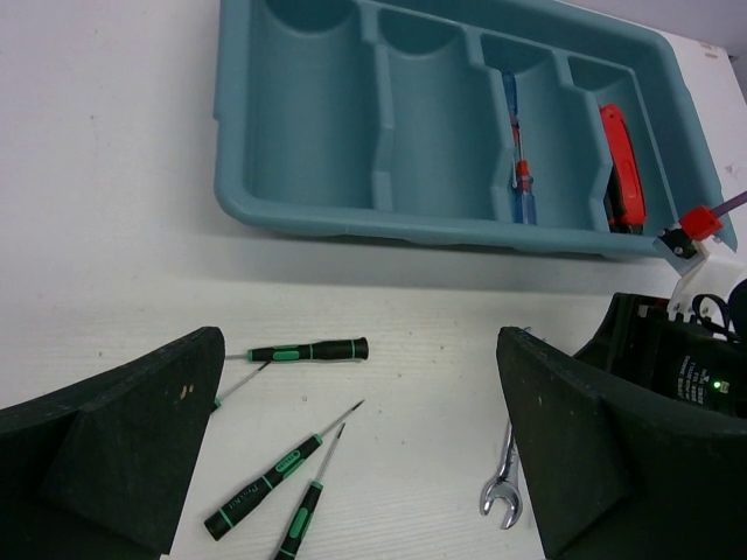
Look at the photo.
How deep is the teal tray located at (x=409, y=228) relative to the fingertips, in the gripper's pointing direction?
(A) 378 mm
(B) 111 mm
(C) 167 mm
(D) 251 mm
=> C
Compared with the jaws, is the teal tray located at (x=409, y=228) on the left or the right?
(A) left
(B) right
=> B
